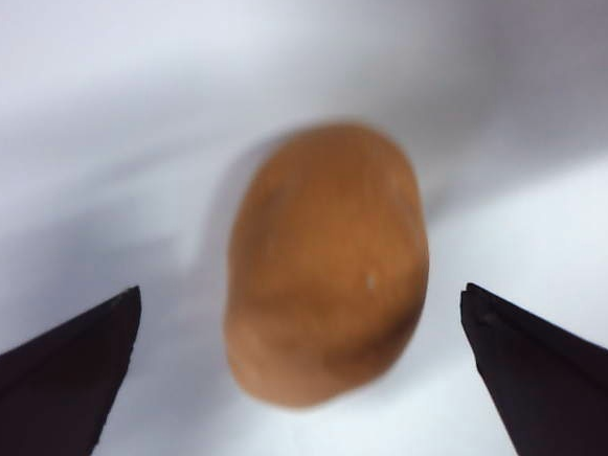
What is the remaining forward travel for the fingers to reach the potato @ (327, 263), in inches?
0.4 inches.
